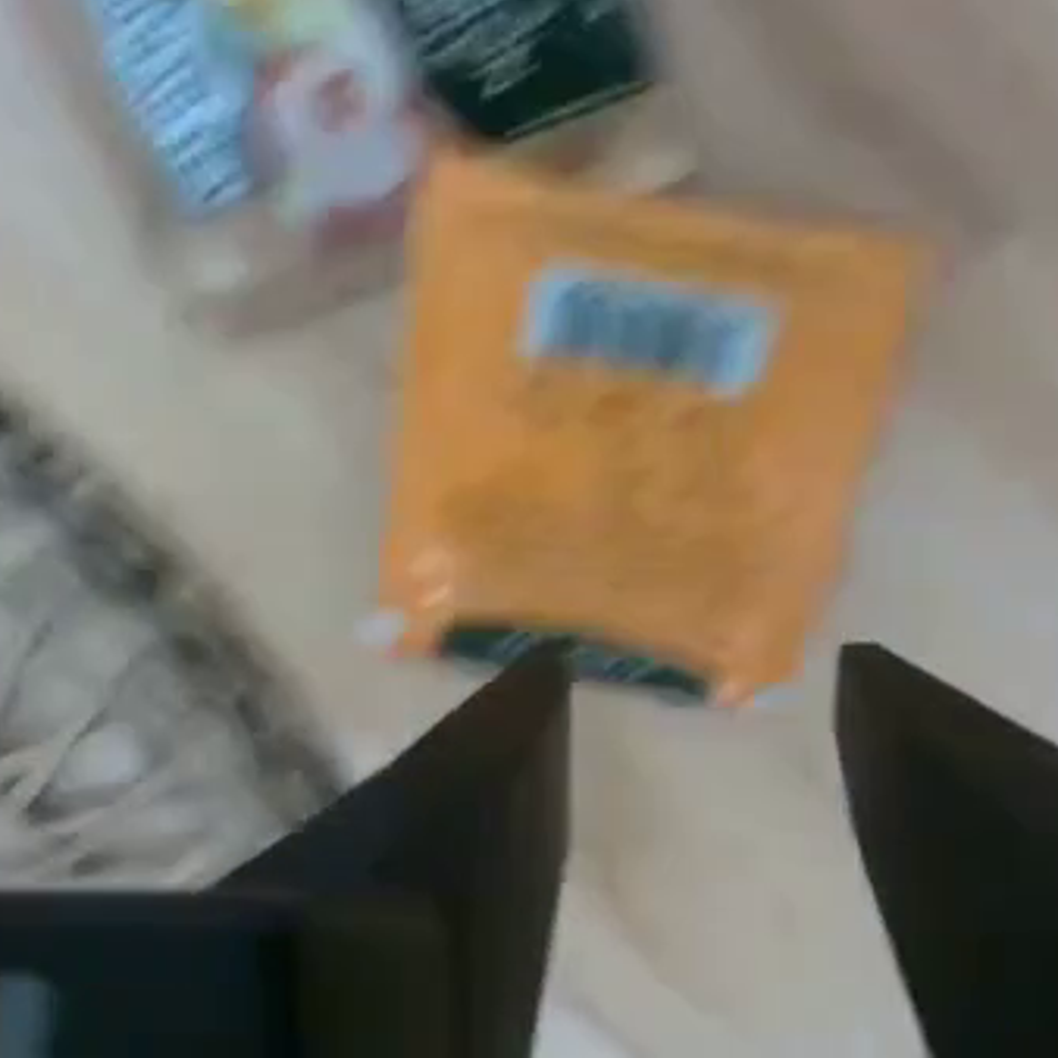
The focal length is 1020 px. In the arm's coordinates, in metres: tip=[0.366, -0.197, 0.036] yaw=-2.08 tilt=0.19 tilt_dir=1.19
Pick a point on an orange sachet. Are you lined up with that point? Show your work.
Orange sachet: pixel (655, 352)
Where the gripper would land: (735, 526)
Gap right in the image ≈ -0.012 m
Gap up in the image ≈ 0.025 m
Image right, in the arm's axes = (cos(yaw), sin(yaw)) = (cos(-2.08), sin(-2.08)) = (-0.487, -0.873)
Image up, in the arm's axes = (-sin(yaw), cos(yaw)) = (0.873, -0.487)
Move = gap right × image right + gap up × image up = -0.012 × (-0.487, -0.873) + 0.025 × (0.873, -0.487) = (0.028, -0.002) m
Target = tip + move = (0.366, -0.197) + (0.028, -0.002) = (0.394, -0.199) m
Length of the move = √(0.028² + (-0.002)²) = 0.028 m
Lined up (within 0.02 m)? 0.028 ≥ 0.02, so no
